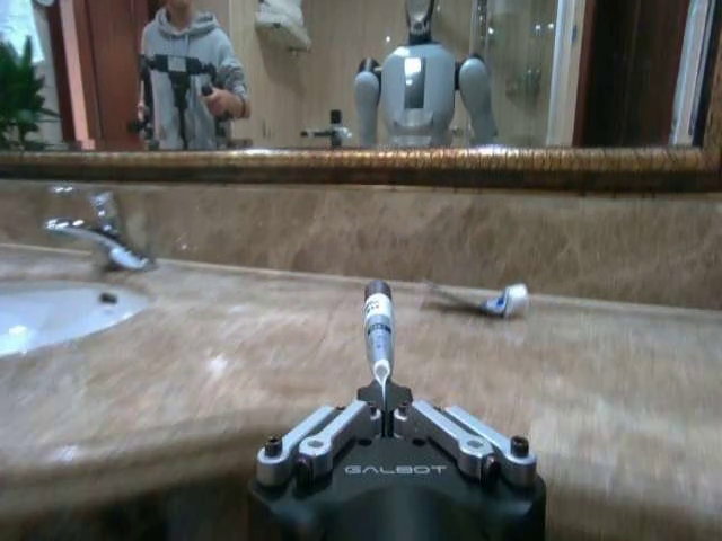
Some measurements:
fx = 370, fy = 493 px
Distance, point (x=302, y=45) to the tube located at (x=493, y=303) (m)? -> Somewhere around 2.57 m.
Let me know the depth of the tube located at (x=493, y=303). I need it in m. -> It's about 0.53 m away.
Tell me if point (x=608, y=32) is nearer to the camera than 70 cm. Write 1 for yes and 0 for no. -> 0
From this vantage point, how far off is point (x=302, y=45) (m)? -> Close to 2.66 m.
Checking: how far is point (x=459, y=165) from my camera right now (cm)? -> Around 60 cm.
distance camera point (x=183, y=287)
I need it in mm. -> About 669 mm from the camera.
